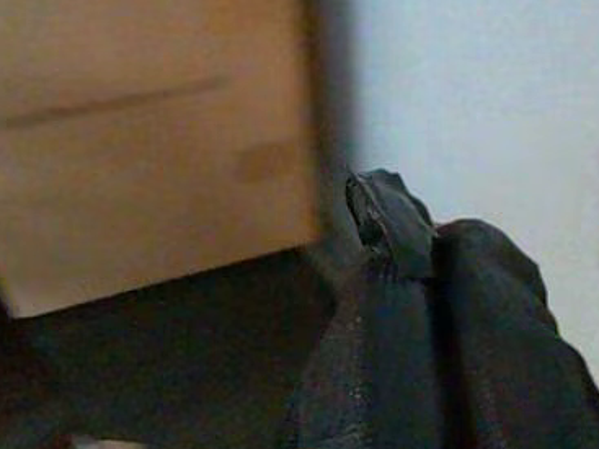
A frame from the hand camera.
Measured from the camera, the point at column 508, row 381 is 0.063 m away.
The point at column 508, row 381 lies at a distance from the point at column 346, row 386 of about 0.016 m.
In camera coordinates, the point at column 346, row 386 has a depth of 0.064 m.
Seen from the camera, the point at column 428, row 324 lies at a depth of 0.072 m.
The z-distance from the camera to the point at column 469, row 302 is 0.071 m.
